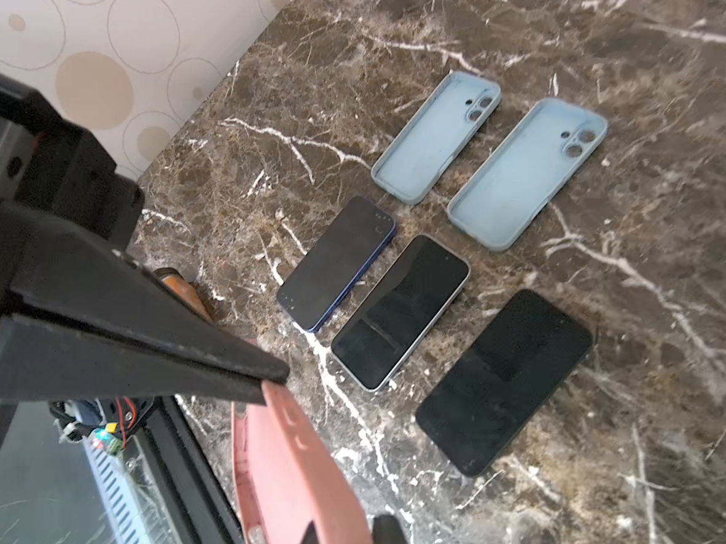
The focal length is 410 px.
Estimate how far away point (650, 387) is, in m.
0.304
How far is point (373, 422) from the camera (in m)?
0.378
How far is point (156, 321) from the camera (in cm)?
11.7
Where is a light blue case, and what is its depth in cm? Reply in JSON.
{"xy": [560, 132], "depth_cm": 39.9}
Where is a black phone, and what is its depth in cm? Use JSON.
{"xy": [360, 232], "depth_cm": 44.9}
